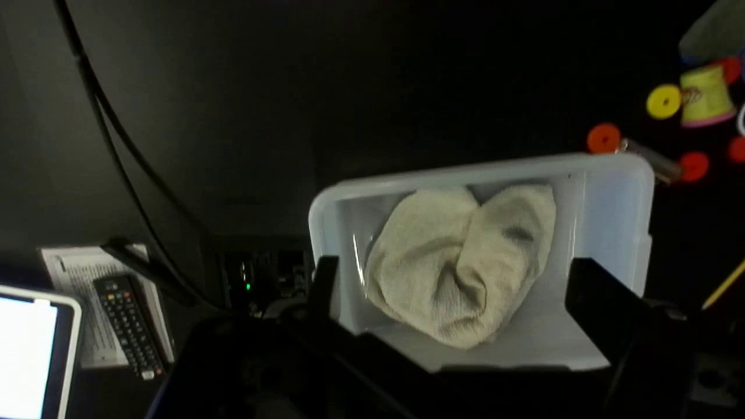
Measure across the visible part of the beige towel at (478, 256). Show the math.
Actual size ≈ 21.2 cm
Edges: (392, 212), (532, 284)
Size in pixels = √((532 - 392)² + (284 - 212)²) = 157 px
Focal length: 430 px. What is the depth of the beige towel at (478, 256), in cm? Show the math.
Depth = focal length · actual size / size in pixels = 430 · 21.2 / 157 = 58.1 cm
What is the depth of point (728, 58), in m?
0.478
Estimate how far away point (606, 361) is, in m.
0.534
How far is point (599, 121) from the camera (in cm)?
50.7
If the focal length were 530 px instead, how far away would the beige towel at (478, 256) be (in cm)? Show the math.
Depth = focal length · actual size / size in pixels = 530 · 21.2 / 157 = 71.6 cm
